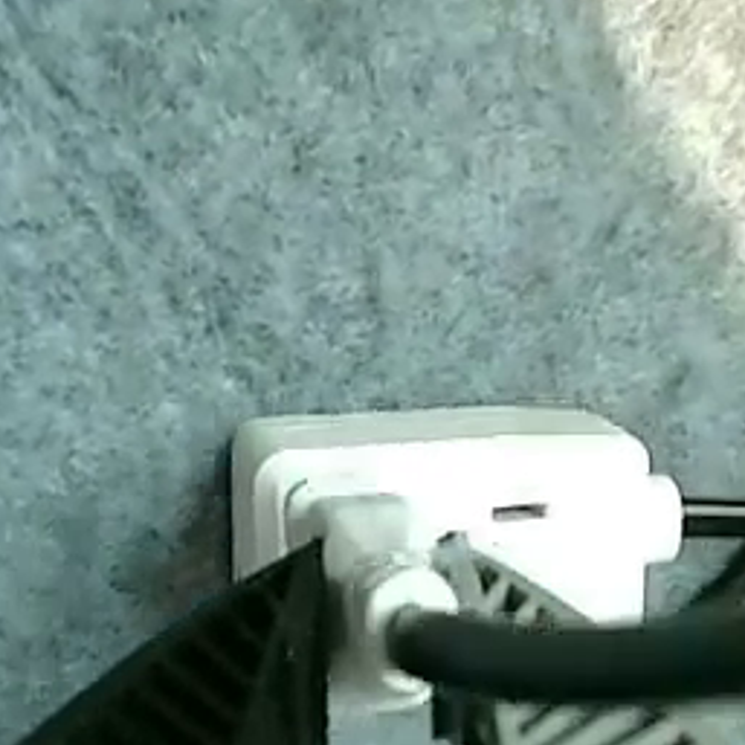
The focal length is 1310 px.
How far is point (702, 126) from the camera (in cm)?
15.3
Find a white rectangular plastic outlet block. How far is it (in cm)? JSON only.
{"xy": [549, 488], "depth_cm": 14.6}
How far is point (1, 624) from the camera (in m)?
0.151
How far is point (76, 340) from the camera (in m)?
0.143
